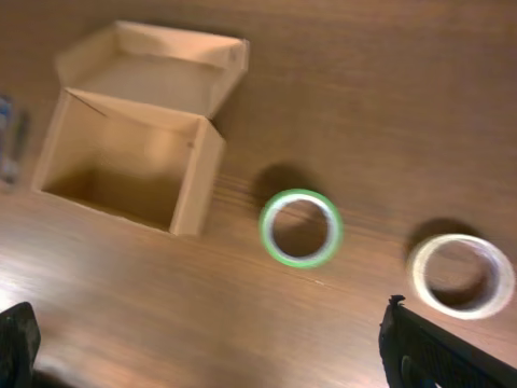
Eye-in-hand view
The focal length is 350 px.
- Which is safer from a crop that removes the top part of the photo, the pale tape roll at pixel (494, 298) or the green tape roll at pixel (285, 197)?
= the pale tape roll
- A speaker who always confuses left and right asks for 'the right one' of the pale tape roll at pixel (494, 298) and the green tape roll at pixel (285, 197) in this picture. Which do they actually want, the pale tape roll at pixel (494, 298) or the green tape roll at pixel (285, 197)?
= the green tape roll
